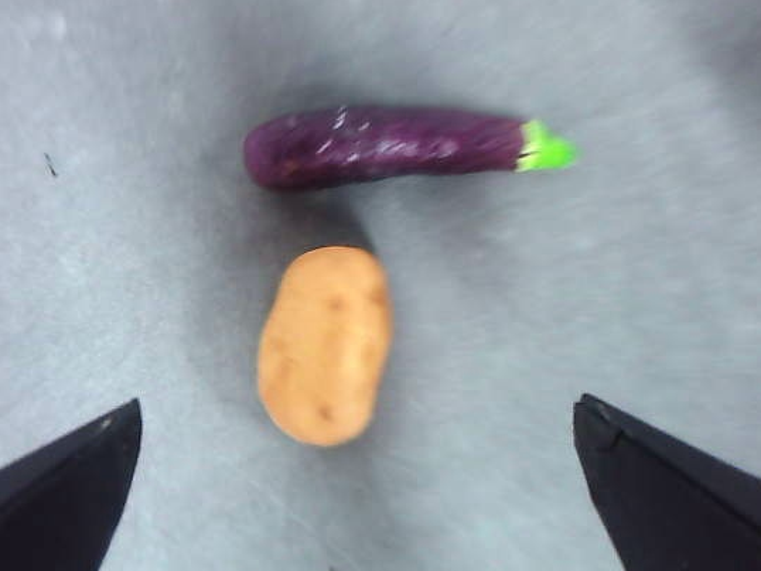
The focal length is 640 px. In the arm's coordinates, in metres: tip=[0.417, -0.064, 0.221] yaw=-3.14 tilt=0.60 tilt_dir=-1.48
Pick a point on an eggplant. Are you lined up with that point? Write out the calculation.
Eggplant: pixel (392, 144)
Going straight down, the gripper lands at: (385, 436)
Error right in the picture: about 0.007 m
Error up in the picture: about 0.140 m
Picture right, in the arm's axes = (cos(yaw), sin(yaw)) = (cos(-3.14), sin(-3.14)) = (-1.000, -0.002)
Picture up, in the arm's axes = (-sin(yaw), cos(yaw)) = (0.002, -1.000)
Move = error right * picture right + error up * picture up = 0.007 * (-1.000, -0.002) + 0.140 * (0.002, -1.000) = (-0.007, -0.140) m
Target = tip + move = (0.417, -0.064) + (-0.007, -0.140) = (0.410, -0.204) m
Length of the move = sqrt((-0.007)^2 + (-0.140)^2) = 0.140 m
Lined up (within 0.02 m)? 0.140 >= 0.02, so no
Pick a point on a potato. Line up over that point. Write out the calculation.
Potato: pixel (324, 344)
Going straight down, the gripper lands at: (385, 436)
Error right in the picture: about -0.025 m
Error up in the picture: about 0.038 m
Picture right, in the arm's axes = (cos(yaw), sin(yaw)) = (cos(-3.14), sin(-3.14)) = (-1.000, -0.002)
Picture up, in the arm's axes = (-sin(yaw), cos(yaw)) = (0.002, -1.000)
Move = error right * picture right + error up * picture up = -0.025 * (-1.000, -0.002) + 0.038 * (0.002, -1.000) = (0.025, -0.038) m
Target = tip + move = (0.417, -0.064) + (0.025, -0.038) = (0.442, -0.102) m
Length of the move = sqrt(0.025^2 + (-0.038)^2) = 0.045 m
Lined up before the move (within 0.02 m)? 0.045 >= 0.02, so no
